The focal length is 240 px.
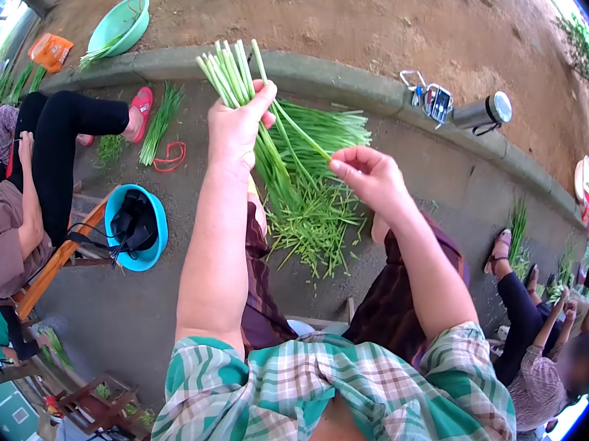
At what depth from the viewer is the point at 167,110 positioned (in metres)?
0.765

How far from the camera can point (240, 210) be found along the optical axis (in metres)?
0.272

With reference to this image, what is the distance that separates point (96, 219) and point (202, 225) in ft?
2.601

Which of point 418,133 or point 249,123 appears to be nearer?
point 249,123

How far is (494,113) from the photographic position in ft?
1.348

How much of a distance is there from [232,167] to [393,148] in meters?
0.699

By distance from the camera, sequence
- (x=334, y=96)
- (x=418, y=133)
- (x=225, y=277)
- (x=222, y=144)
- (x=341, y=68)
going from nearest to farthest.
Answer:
(x=222, y=144) → (x=225, y=277) → (x=341, y=68) → (x=334, y=96) → (x=418, y=133)

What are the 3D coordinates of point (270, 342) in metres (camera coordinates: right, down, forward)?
(-0.040, 0.217, 0.374)

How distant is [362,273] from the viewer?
816 millimetres

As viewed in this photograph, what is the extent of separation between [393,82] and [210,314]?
77.8cm

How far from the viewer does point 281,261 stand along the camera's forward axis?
80.9 cm

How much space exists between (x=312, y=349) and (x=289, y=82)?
0.728 m

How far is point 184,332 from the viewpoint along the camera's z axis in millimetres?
248

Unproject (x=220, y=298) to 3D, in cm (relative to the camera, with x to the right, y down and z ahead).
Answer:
(-8.7, 9.5, 26.3)

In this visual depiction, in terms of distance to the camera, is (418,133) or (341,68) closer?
(341,68)

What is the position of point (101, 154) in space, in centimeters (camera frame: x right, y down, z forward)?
(-89.1, -29.5, 78.5)

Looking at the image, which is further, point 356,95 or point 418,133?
point 418,133

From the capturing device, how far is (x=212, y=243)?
25.2 centimetres

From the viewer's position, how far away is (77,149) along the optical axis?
0.792 metres

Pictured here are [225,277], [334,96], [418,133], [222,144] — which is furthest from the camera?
[418,133]

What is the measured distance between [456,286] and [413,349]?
0.168m

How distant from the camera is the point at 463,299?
9.92 inches

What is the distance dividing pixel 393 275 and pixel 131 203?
87.5cm
